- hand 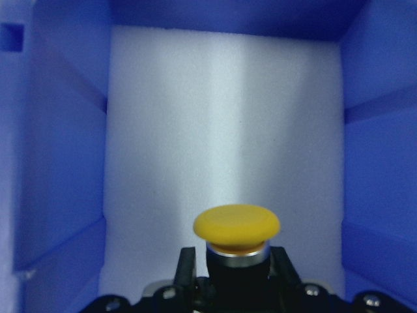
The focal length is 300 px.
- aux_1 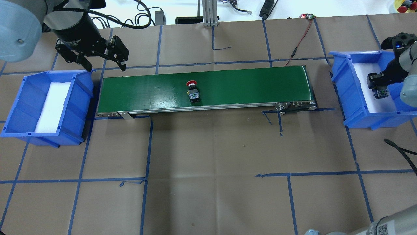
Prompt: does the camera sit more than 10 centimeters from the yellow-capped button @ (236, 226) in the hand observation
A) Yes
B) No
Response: A) Yes

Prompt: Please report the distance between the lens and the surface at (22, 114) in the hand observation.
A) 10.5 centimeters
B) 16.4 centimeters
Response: A) 10.5 centimeters

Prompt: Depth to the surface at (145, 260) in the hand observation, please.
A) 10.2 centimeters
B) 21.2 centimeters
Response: B) 21.2 centimeters

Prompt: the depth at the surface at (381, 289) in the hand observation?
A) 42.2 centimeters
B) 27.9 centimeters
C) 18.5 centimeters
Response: C) 18.5 centimeters

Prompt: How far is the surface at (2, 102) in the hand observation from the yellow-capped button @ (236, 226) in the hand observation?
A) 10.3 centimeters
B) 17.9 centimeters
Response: A) 10.3 centimeters

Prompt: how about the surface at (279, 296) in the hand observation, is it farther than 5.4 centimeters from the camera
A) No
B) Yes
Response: B) Yes

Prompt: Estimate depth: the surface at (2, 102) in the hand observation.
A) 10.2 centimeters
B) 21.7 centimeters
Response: A) 10.2 centimeters

